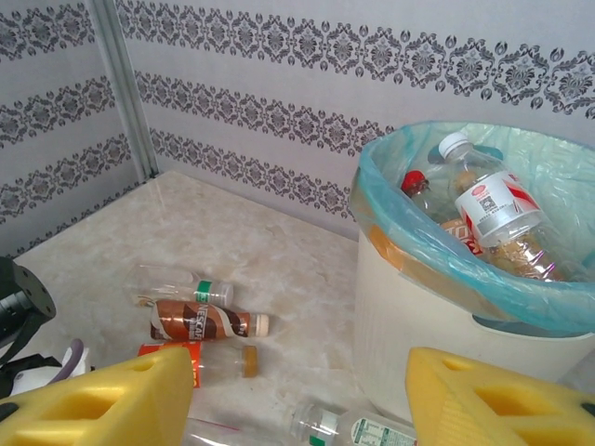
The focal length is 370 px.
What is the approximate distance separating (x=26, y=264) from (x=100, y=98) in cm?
37.7

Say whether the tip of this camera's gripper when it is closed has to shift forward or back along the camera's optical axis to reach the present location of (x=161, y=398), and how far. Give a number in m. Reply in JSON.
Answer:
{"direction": "back", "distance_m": 0.019}

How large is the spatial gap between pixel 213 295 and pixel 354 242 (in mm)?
295

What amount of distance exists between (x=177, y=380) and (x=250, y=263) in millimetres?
590

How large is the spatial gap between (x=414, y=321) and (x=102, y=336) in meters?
0.46

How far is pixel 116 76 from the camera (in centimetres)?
78.7

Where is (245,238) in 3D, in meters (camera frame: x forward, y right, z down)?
(0.722, -0.102, 0.022)

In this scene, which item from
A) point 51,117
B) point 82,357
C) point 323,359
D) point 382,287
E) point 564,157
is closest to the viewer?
point 382,287

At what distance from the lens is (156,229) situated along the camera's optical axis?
745 millimetres

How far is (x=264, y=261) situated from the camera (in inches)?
26.41

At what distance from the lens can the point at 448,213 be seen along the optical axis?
471 mm

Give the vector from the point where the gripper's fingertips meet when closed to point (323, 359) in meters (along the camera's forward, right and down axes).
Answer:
(0.426, 0.035, 0.153)

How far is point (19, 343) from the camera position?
30.8 centimetres

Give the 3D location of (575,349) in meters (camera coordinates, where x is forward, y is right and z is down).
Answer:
(0.274, 0.210, 0.093)

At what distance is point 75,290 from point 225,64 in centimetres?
47.5

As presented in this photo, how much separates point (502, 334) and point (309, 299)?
0.36 metres

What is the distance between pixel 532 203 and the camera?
33.0 centimetres

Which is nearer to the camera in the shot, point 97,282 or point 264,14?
point 264,14

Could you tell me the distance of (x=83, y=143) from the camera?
2.590 feet

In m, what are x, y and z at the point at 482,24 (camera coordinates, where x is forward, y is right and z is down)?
(0.437, 0.224, -0.245)

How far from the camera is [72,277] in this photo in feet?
2.10

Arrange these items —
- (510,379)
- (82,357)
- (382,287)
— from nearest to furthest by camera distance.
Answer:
(510,379) < (382,287) < (82,357)

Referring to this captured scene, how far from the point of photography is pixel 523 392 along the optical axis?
0.07 meters

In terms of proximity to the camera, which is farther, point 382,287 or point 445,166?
point 445,166

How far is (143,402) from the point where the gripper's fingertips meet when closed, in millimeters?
39

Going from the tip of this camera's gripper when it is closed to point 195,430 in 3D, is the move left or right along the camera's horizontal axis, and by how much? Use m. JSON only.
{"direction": "left", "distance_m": 0.125}

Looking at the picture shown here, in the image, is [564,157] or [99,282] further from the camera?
[99,282]
